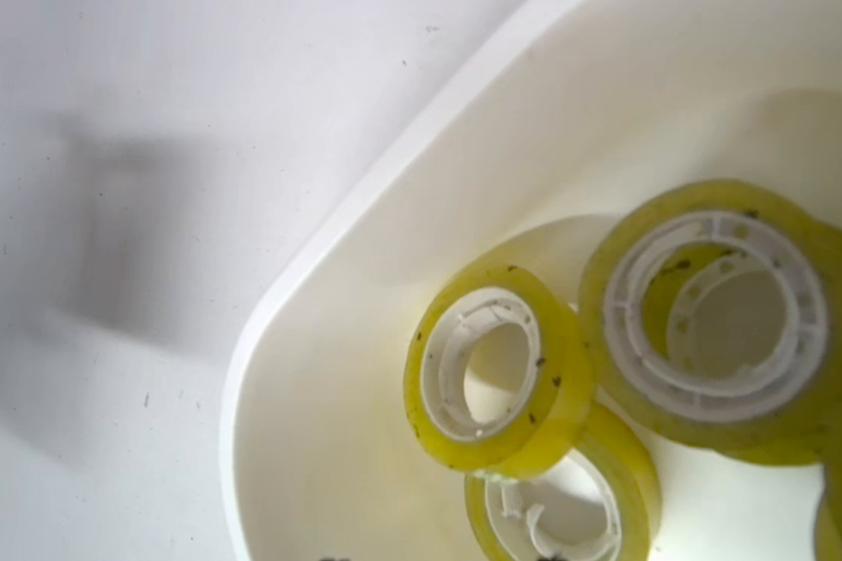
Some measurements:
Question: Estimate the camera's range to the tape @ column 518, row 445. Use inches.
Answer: 4.4 inches

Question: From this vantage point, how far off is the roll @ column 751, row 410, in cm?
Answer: 9.1 centimeters

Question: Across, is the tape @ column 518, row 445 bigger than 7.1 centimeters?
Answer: no

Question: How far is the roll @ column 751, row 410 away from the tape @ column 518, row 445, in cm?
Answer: 4.5 centimeters

